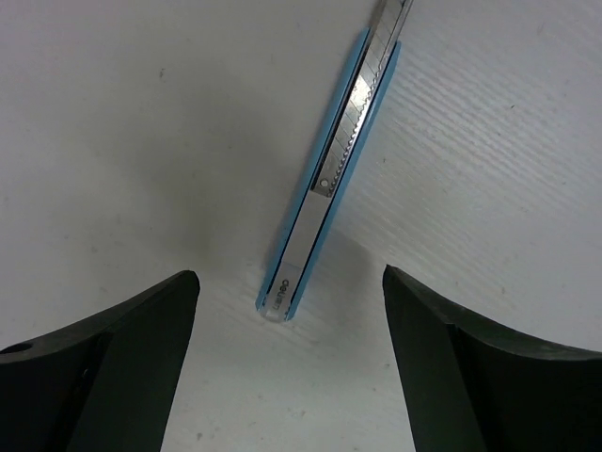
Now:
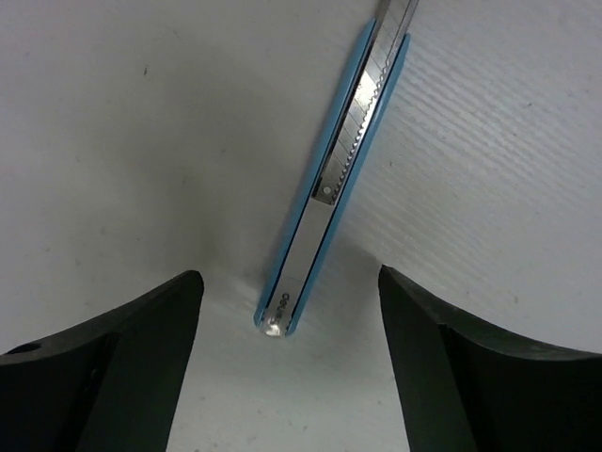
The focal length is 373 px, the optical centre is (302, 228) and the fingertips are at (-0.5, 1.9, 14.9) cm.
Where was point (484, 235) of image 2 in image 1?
[472, 229]
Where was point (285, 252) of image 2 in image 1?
[286, 241]
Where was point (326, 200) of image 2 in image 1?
[324, 192]
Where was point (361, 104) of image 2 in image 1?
[356, 105]
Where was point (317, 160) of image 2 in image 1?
[315, 156]
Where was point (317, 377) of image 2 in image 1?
[314, 363]
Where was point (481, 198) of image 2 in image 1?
[468, 193]
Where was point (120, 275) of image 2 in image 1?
[131, 264]
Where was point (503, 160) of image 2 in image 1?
[489, 158]
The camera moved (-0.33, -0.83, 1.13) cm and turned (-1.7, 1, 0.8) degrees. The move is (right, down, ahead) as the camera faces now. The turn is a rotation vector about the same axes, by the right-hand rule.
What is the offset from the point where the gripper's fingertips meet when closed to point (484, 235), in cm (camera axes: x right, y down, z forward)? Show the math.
Same point in image 1: (472, 229)
Lens distortion: small
Without the rotation = (472, 229) rotated by (1.7, -1, -0.8) degrees = (464, 216)
Disparity in x = 464 − 484 = -20 px
Pixels from centre = 464 − 302 = 162 px
Depth = (focal length × move right − pixels from centre × move ahead) ÷ disparity = (373 × (-0.33) − 162 × 1.13) ÷ (-20) = (-123.09 − 183.06) ÷ (-20) = -306.15 ÷ (-20) = 15.3 cm
Right of the camera = (x − centre x) × depth ÷ focal length = (484 − 302) × 15.3 ÷ 373 = 7.5 cm
Down from the camera = (y − centre y) × depth ÷ focal length = (235 − 228) × 15.3 ÷ 373 = 0.3 cm
From the fingertips = (right, down, depth) − fingertips = (7.5, 0.3, 15.3) − (-0.5, 1.9, 14.9) = (8.0, -1.6, 0.4) cm
Would closing now pinch that exact spot? no
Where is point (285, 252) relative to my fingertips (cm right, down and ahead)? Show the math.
Same point in image 1: (286, 241)
Lens distortion: small
Without the rotation = (286, 241) rotated by (1.7, -1, -0.8) degrees = (280, 230)
Disparity in y = 230 − 252 = -22 px
Pixels from centre = 230 − 228 = 2 px
Depth = (focal length × move down − pixels from centre × move ahead) ÷ disparity = (373 × (-0.83) − 2 × 1.13) ÷ (-22) = (-309.59 − 2.26) ÷ (-22) = -311.85 ÷ (-22) = 14.2 cm
Right of the camera = (x − centre x) × depth ÷ focal length = (285 − 302) × 14.2 ÷ 373 = -0.6 cm
Down from the camera = (y − centre y) × depth ÷ focal length = (252 − 228) × 14.2 ÷ 373 = 0.9 cm
From the fingertips = (right, down, depth) − fingertips = (-0.6, 0.9, 14.2) − (-0.5, 1.9, 14.9) = (-0.1, -1.0, -0.7) cm
Would closing now pinch that exact spot? maybe
